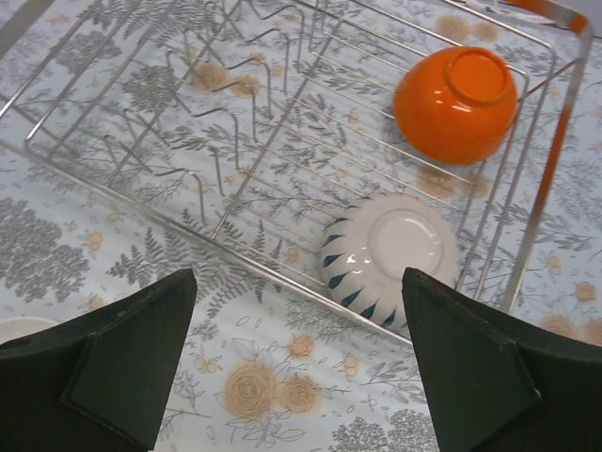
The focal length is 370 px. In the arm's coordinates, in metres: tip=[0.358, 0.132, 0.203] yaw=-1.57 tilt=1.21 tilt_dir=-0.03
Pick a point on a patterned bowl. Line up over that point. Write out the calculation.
Patterned bowl: pixel (390, 250)
Where the gripper would land: (288, 321)
Gap right in the image ≈ 0.071 m
Gap up in the image ≈ 0.043 m
Image right, in the arm's axes = (cos(yaw), sin(yaw)) = (cos(-1.57), sin(-1.57)) = (0.001, -1.000)
Image up, in the arm's axes = (-sin(yaw), cos(yaw)) = (1.000, 0.001)
Move = gap right · image right + gap up · image up = 0.071 · (0.001, -1.000) + 0.043 · (1.000, 0.001) = (0.043, -0.071) m
Goal = tip + move = (0.358, 0.132) + (0.043, -0.071) = (0.401, 0.061) m
Distance to move = √(0.043² + (-0.071)²) = 0.083 m
Lined up already (within 0.02 m)? 0.083 ≥ 0.02, so no
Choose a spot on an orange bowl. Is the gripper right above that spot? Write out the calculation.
Orange bowl: pixel (456, 104)
Where the gripper would land: (288, 321)
Gap right in the image ≈ 0.139 m
Gap up in the image ≈ 0.172 m
Image right, in the arm's axes = (cos(yaw), sin(yaw)) = (cos(-1.57), sin(-1.57)) = (0.001, -1.000)
Image up, in the arm's axes = (-sin(yaw), cos(yaw)) = (1.000, 0.001)
Move = gap right · image right + gap up · image up = 0.139 · (0.001, -1.000) + 0.172 · (1.000, 0.001) = (0.172, -0.139) m
Goal = tip + move = (0.358, 0.132) + (0.172, -0.139) = (0.530, -0.007) m
Distance to move = √(0.172² + (-0.139)²) = 0.221 m
Lined up (within 0.02 m)? 0.221 ≥ 0.02, so no
